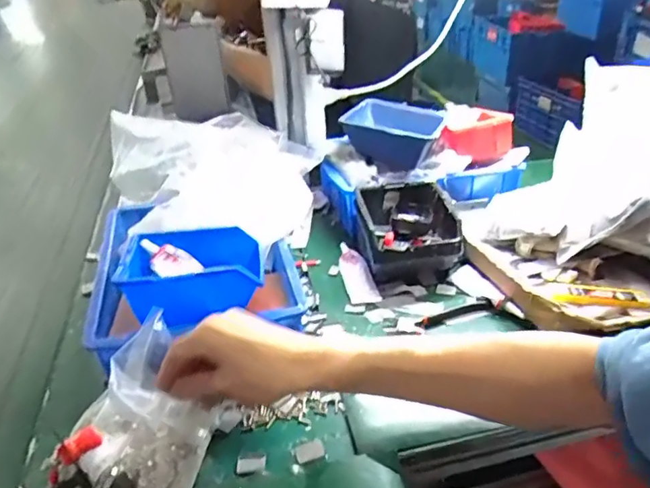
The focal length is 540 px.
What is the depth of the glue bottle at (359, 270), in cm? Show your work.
Endpoints: (342, 242), (370, 303)
Actual span ≈ 9.0 cm
Span in the image = √((370 − 342)² + (303 − 242)²) = 67 px
Depth = focal length × actual span ÷ span in the image = 540 × 9.0 ÷ 67 = 72.5 cm
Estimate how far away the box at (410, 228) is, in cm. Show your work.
Endpoints: (356, 237), (462, 236)
Actual span ≈ 14.6 cm
Span in the image = √((462 − 356)² + (237 − 236)²) = 106 px
Depth = focal length × actual span ÷ span in the image = 540 × 14.6 ÷ 106 = 74.4 cm
